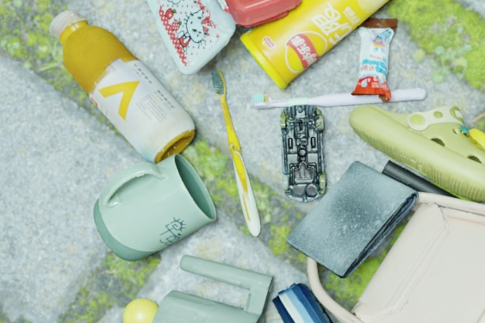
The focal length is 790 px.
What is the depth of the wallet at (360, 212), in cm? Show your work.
Opposite edges: (391, 177), (316, 261)
Actual size ≈ 11.7 cm
Size in pixels = √((391 - 316)² + (261 - 177)²) = 113 px
Depth = focal length × actual size / size in pixels = 790 × 11.7 / 113 = 81.8 cm
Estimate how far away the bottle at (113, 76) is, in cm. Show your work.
Opposite edges: (57, 15), (182, 151)
Actual size ≈ 20.0 cm
Size in pixels = √((182 - 57)² + (151 - 15)²) = 185 px
Depth = focal length × actual size / size in pixels = 790 × 20.0 / 185 = 85.4 cm
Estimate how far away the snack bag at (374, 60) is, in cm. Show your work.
Opposite edges: (393, 18), (382, 102)
Actual size ≈ 9.1 cm
Size in pixels = √((393 - 382)² + (102 - 18)²) = 85 px
Depth = focal length × actual size / size in pixels = 790 × 9.1 / 85 = 84.6 cm
